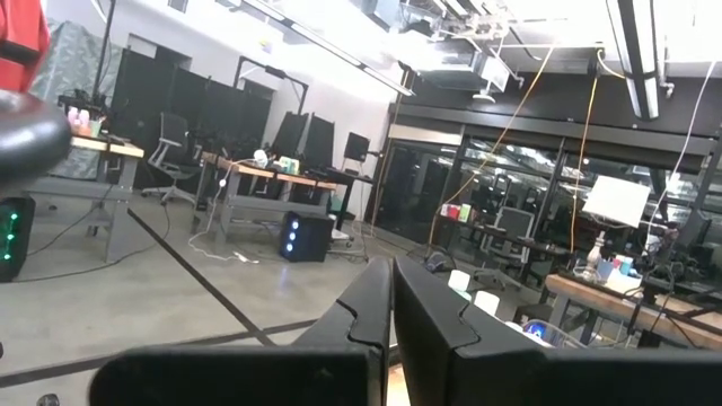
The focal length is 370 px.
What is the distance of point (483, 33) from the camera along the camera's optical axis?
381.2 cm

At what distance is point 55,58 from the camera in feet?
11.083

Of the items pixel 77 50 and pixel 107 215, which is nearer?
pixel 107 215

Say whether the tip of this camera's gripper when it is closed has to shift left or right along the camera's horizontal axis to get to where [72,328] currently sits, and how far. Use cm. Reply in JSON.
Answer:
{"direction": "left", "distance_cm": 145.2}

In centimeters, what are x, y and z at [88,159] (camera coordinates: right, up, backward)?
(-216.3, 36.9, -284.1)

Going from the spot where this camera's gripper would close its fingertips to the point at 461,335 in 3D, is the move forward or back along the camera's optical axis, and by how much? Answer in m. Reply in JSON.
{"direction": "back", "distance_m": 0.048}

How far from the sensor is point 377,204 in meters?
5.735

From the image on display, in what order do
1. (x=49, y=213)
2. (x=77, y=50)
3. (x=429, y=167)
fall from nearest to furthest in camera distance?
(x=49, y=213) < (x=77, y=50) < (x=429, y=167)

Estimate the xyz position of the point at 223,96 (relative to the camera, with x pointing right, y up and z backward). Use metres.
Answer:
(-1.698, 1.340, -4.424)

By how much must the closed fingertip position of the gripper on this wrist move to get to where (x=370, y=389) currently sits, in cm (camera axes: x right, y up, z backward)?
(-0.9, 0.1, 7.4)

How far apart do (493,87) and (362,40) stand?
1742mm

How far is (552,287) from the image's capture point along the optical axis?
1.786m

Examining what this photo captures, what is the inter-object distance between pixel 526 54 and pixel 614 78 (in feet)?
3.244

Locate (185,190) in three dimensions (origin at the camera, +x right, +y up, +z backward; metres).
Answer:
(-2.137, 0.198, -4.368)

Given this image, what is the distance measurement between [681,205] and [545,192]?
1.325m

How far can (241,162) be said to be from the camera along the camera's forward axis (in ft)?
11.010

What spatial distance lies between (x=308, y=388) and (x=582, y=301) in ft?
6.581

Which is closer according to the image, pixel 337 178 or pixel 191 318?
pixel 191 318

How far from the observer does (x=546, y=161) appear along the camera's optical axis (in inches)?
177.10

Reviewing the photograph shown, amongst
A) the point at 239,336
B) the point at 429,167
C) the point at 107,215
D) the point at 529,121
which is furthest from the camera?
the point at 429,167

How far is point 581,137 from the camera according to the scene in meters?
4.217

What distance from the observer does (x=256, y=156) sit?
3471mm

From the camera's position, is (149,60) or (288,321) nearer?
(288,321)

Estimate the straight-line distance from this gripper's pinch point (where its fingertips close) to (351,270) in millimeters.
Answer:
3876

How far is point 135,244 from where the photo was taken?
9.945ft

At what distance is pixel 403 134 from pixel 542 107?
1.947 metres

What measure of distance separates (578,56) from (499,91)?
102.5cm
